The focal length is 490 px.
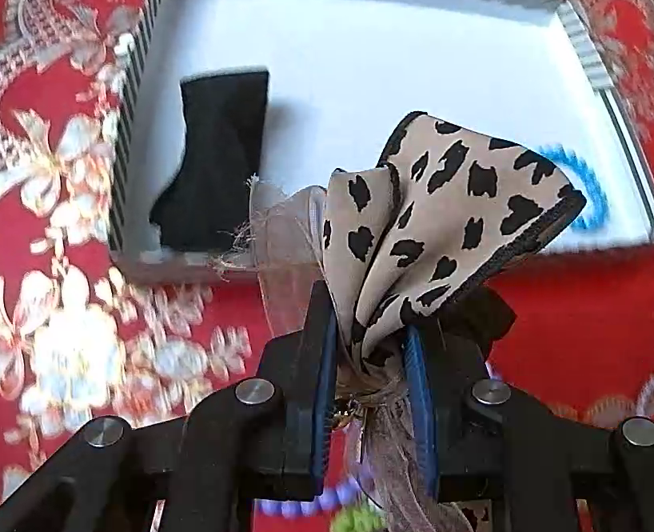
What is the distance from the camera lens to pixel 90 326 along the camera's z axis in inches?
9.09

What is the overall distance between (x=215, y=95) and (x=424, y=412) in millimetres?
215

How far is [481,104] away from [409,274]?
0.256 m

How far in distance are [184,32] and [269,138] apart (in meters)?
0.106

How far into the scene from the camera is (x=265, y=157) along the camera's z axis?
0.277m

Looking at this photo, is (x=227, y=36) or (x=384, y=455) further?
(x=227, y=36)

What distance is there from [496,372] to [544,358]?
0.107ft

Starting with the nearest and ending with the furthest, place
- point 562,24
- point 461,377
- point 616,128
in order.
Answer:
point 461,377, point 616,128, point 562,24

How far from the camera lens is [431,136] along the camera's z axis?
10.9cm

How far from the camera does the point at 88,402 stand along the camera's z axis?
21.9 cm

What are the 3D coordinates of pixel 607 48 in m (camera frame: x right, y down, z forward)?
(0.262, -0.196, 0.374)

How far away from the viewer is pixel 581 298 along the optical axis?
277 millimetres

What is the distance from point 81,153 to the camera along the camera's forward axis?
0.859 ft

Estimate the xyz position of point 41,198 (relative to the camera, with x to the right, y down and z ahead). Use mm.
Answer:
(-165, -32, 248)

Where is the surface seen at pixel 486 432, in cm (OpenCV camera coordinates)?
(2.6, 2.9, 7.6)

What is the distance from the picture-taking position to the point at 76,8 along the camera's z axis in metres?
0.297

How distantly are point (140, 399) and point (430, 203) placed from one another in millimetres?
183

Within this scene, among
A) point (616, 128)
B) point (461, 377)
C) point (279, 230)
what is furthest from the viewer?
point (616, 128)

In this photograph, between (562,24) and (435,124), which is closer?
(435,124)

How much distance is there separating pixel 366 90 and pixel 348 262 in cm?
22.7

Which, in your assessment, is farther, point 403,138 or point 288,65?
point 288,65

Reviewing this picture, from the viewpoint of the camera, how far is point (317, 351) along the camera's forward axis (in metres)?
0.095

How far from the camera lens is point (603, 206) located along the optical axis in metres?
0.296
